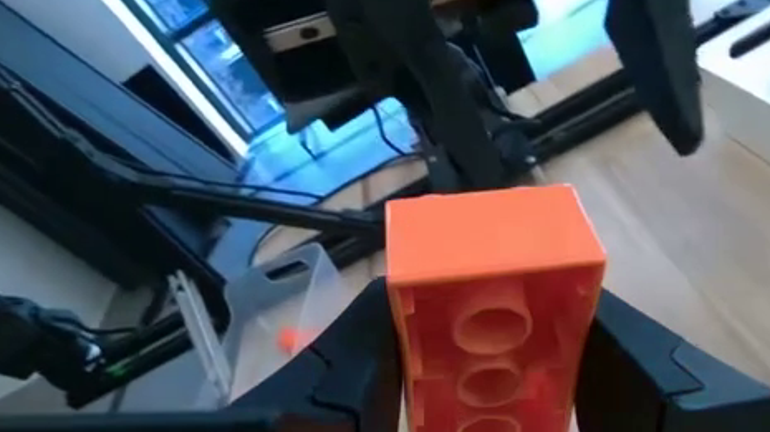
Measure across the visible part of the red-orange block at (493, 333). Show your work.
Real size ≈ 3.0 cm
Endpoints: (401, 341), (589, 326)
Size in the image = √((589 − 401)² + (341 − 326)²) = 189 px
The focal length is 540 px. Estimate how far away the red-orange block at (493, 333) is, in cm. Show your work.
Distance from the camera = focal length × real size ÷ size in the image = 540 × 3.0 ÷ 189 = 8.6 cm
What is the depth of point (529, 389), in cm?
9.6
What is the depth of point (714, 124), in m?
0.53
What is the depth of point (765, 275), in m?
0.39
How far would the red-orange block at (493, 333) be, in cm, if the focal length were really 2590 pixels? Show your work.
Distance from the camera = focal length × real size ÷ size in the image = 2590 × 3.0 ÷ 189 = 41.1 cm
